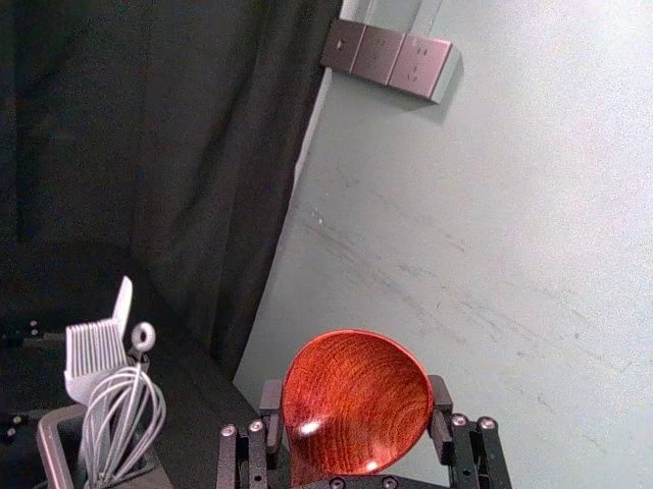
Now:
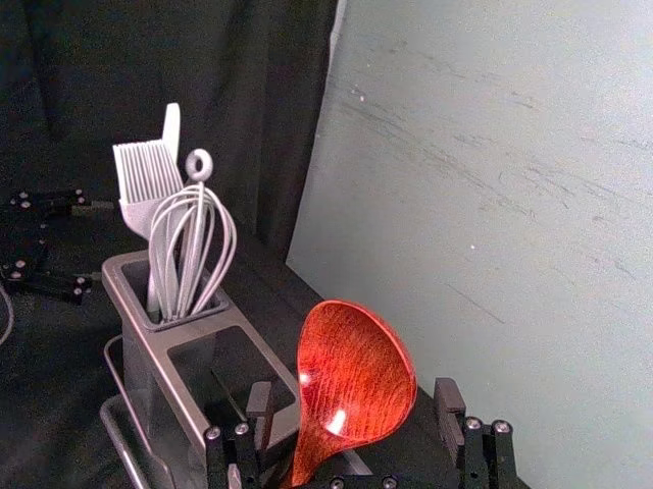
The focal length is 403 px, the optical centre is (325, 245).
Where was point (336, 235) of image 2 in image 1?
[290, 344]
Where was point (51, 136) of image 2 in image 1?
[19, 239]
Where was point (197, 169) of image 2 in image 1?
[141, 340]
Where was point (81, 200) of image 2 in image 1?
[34, 332]
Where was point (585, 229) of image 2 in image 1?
[511, 363]
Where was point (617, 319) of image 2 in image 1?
[544, 453]
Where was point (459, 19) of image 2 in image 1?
[404, 169]
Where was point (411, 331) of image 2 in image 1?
hidden
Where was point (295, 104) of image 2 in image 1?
[259, 220]
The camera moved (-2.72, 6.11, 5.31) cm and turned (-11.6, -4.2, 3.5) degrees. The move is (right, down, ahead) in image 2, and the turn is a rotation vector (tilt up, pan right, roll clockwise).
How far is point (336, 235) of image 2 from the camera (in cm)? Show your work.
Match in image 1: (290, 344)
Lens distortion: small
Without the rotation = (290, 344) rotated by (11.6, 4.2, -3.5) degrees = (324, 261)
Disparity in y = 261 - 235 = 26 px
Pixels from centre = 261 - 245 = 16 px
Depth = (focal length * move down - pixels from centre * move ahead) / disparity = (403 * 6.11 - 16 * 5.31) / 26 = (2462.33 - 84.96) / 26 = 2377.37 / 26 = 91.4 cm
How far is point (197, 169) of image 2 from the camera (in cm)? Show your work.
Match in image 1: (141, 340)
Lens distortion: small
Without the rotation = (141, 340) rotated by (11.6, 4.2, -3.5) degrees = (184, 265)
Disparity in y = 265 - 169 = 96 px
Pixels from centre = 265 - 245 = 20 px
Depth = (focal length * move down - pixels from centre * move ahead) / disparity = (403 * 6.11 - 20 * 5.31) / 96 = (2462.33 - 106.2) / 96 = 2356.13 / 96 = 24.5 cm
